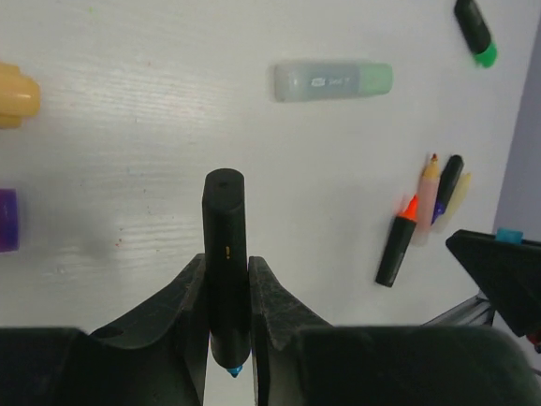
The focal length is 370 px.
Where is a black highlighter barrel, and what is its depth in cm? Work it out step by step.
Pixel: (225, 232)
Edges: (206, 269), (246, 267)
Span in the image = √((246 − 206)² + (269 − 267)²) = 40 px
True span ≈ 1.2 cm
Distance = focal length × true span / span in the image = 370 × 1.2 / 40 = 11.1 cm
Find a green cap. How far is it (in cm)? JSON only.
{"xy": [487, 57], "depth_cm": 41.8}
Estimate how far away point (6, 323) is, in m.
0.160
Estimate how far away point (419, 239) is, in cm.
40.6
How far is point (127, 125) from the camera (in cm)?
17.8
